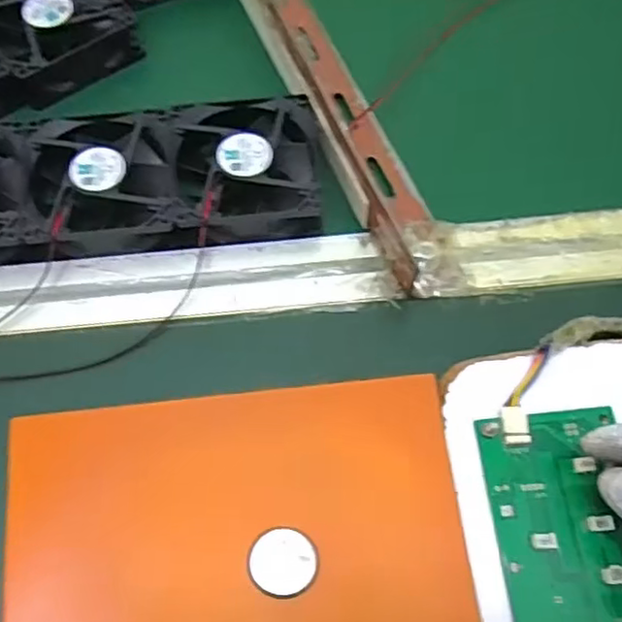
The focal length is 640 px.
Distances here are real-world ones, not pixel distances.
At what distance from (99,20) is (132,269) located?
165 mm

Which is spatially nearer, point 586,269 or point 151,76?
point 586,269

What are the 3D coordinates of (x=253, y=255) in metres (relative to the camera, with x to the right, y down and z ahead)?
(-0.032, -0.029, 0.360)

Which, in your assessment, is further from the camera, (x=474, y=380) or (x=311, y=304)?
(x=311, y=304)

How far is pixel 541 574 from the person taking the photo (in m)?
0.264

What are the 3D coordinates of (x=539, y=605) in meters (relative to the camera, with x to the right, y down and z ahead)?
(0.098, 0.126, 0.259)

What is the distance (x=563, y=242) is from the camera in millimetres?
365

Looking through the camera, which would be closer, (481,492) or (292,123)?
(481,492)

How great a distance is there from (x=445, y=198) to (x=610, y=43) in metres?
0.160

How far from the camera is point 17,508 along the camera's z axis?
0.270 m

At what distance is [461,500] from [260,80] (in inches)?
11.90

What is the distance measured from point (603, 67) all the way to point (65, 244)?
423 millimetres

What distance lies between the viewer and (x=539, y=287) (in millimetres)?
353

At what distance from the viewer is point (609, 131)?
534mm

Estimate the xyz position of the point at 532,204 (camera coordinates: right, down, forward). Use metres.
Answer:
(0.188, -0.087, 0.570)

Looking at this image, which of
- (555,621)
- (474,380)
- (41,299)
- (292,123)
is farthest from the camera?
(292,123)

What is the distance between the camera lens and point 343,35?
1.950 ft

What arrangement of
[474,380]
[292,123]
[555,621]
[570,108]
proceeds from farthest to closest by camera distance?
[570,108]
[292,123]
[474,380]
[555,621]

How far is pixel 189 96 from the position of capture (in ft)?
1.430

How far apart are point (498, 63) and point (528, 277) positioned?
26.8cm

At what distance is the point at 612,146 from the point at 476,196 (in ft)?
0.356

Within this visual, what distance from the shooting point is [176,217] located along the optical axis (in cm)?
34.5

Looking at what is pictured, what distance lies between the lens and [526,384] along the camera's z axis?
300mm
